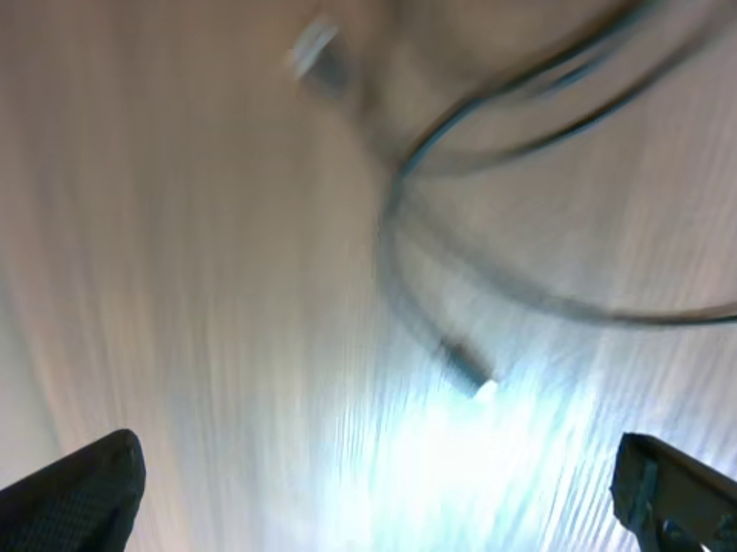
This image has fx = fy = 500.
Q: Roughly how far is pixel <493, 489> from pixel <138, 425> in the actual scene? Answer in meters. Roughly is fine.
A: Roughly 0.34 m in a straight line.
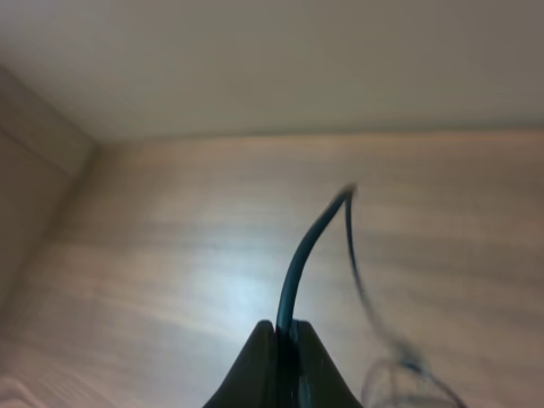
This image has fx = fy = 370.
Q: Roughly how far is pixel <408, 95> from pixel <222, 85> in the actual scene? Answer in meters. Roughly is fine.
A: Roughly 0.31 m in a straight line.
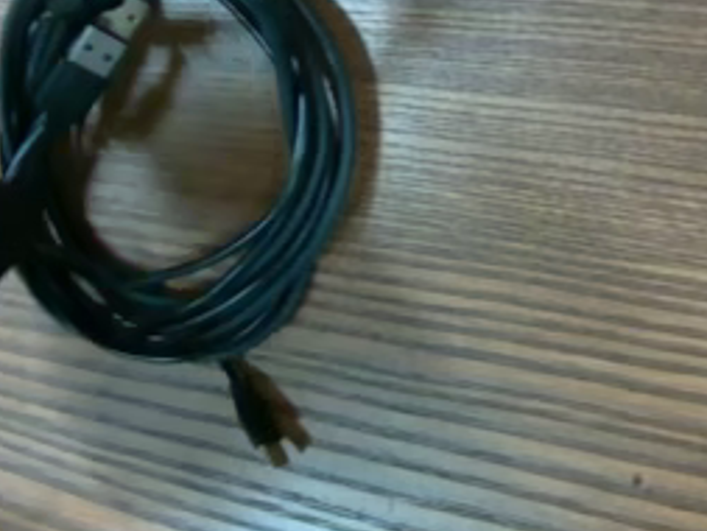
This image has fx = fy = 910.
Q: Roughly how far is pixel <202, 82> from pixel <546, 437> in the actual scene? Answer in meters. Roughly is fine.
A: Roughly 0.14 m in a straight line.
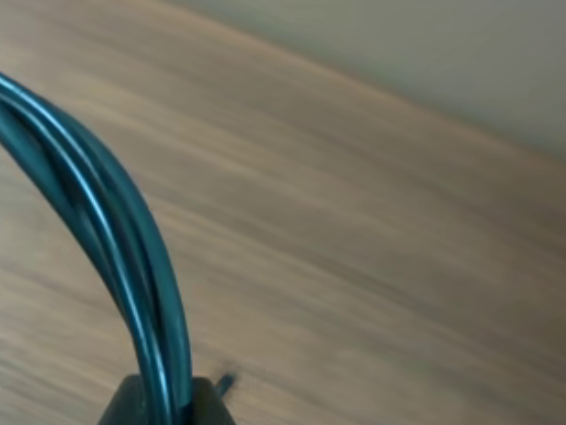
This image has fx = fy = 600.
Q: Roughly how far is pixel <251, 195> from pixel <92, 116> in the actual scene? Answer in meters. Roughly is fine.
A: Roughly 0.14 m in a straight line.
